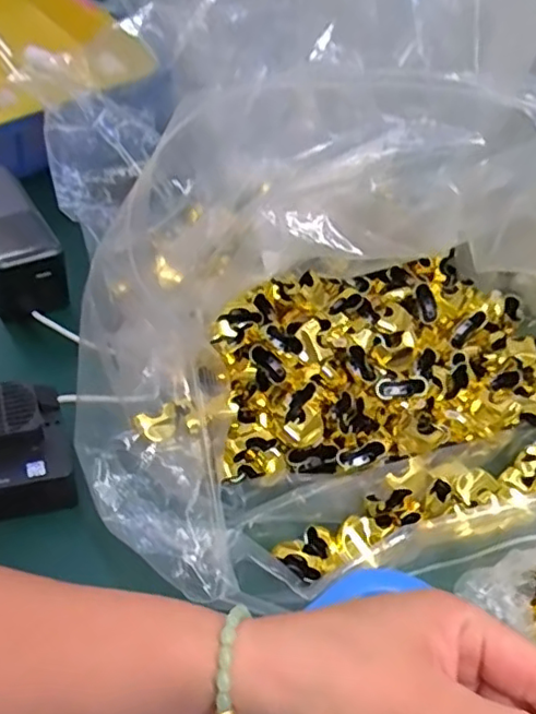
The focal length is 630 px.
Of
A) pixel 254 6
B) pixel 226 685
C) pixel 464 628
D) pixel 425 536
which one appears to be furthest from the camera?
pixel 254 6

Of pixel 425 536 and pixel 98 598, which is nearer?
pixel 98 598

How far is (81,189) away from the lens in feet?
1.642

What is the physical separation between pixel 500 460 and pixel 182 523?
0.694 ft

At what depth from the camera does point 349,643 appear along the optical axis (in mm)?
224

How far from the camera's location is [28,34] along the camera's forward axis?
0.791 m

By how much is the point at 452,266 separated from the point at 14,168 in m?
0.384

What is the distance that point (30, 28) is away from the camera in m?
0.787

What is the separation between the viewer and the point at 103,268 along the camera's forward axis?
12.48 inches

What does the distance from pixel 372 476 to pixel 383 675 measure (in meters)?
0.170

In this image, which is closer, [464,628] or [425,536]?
[464,628]

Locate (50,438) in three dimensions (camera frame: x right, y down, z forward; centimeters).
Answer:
(-12.6, 4.7, 34.8)

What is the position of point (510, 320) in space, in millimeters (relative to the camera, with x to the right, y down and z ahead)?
(163, -19, 482)

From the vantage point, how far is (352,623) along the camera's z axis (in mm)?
229

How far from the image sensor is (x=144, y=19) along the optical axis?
50.7 cm

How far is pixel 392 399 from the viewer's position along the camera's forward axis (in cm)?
39.8

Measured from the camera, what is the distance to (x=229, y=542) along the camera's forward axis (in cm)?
32.4

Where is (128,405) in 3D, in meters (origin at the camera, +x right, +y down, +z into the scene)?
(-0.086, 0.031, 0.381)

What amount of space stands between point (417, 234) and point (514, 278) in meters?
0.151

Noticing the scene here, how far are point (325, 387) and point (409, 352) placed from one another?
71 millimetres

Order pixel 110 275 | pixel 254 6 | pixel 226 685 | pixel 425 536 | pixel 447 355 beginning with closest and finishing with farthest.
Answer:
pixel 226 685 → pixel 110 275 → pixel 425 536 → pixel 447 355 → pixel 254 6

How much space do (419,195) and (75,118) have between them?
28.3 centimetres

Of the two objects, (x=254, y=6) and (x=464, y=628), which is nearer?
(x=464, y=628)
